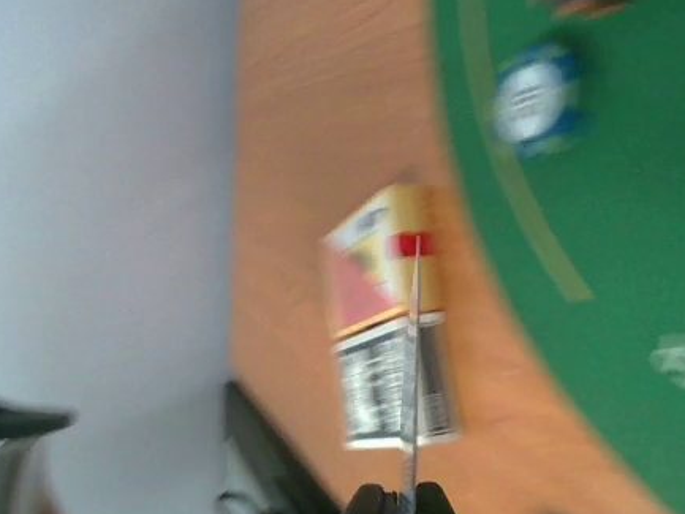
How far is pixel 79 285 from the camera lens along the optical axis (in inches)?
26.35

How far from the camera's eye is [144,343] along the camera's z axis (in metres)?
0.707

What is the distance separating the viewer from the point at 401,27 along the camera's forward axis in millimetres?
342

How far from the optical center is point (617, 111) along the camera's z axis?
205mm

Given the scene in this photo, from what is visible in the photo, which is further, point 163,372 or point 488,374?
point 163,372

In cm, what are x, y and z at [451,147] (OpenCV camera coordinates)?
(5.2, -5.2, 29.6)

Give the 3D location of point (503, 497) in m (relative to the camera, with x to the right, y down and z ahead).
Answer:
(0.072, 0.107, 0.265)

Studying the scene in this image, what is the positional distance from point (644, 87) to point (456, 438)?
0.600 feet

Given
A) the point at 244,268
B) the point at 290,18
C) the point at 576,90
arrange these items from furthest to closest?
the point at 244,268, the point at 290,18, the point at 576,90

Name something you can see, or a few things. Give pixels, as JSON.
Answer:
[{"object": "card", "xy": [408, 394]}]

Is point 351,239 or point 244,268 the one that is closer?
point 351,239

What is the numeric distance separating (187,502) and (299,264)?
430 millimetres

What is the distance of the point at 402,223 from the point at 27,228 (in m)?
0.472

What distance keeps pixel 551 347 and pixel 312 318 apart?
0.839ft

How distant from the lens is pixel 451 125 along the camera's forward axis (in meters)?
0.296

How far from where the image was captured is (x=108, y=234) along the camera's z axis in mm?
672

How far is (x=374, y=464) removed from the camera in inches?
15.03

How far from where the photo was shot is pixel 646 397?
0.635 ft
